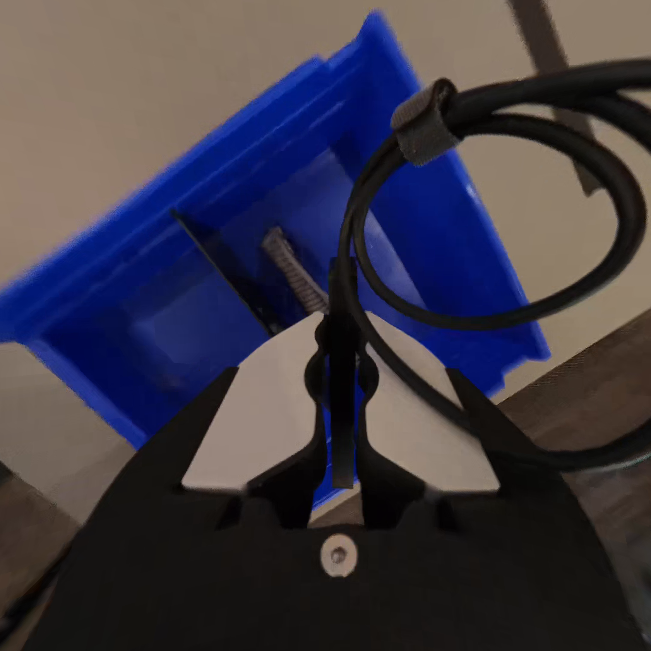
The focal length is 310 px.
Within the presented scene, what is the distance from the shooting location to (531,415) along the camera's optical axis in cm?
115.1

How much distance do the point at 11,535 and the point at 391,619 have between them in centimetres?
174.2

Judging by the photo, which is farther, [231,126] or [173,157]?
[173,157]

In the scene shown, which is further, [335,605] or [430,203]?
[430,203]

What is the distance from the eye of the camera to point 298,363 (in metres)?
0.096

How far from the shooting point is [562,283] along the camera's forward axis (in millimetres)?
287

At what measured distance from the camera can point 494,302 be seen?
209mm

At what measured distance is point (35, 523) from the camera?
3.776 feet

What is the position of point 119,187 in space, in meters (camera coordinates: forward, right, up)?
(0.258, -0.157, 0.107)

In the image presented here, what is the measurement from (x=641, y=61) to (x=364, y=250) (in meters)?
0.073

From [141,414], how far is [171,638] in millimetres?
255

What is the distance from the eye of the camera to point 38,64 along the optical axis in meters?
0.241

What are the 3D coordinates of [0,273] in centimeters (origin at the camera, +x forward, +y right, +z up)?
(26.9, -25.7, 4.1)

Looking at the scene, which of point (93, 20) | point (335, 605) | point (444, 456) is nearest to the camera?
point (335, 605)

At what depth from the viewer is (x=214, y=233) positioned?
0.262 meters

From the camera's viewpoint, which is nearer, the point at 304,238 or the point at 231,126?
the point at 231,126

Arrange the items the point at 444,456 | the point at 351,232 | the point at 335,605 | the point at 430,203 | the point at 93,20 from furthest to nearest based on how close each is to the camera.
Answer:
the point at 93,20
the point at 430,203
the point at 351,232
the point at 444,456
the point at 335,605

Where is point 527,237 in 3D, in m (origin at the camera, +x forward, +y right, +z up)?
(0.276, 0.186, 0.080)

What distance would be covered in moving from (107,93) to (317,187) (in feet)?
0.535

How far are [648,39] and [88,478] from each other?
2.041 feet

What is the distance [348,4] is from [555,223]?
0.788 feet

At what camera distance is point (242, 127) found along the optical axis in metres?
0.162

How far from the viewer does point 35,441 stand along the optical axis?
0.986 feet
